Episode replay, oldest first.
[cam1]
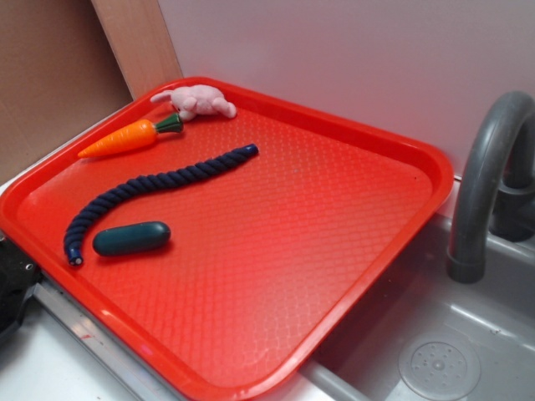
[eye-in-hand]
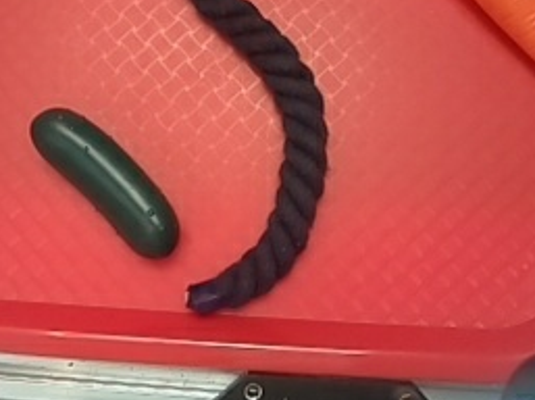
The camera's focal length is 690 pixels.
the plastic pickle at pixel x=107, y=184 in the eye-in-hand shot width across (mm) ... 23
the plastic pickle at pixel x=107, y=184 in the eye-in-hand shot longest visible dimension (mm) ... 75
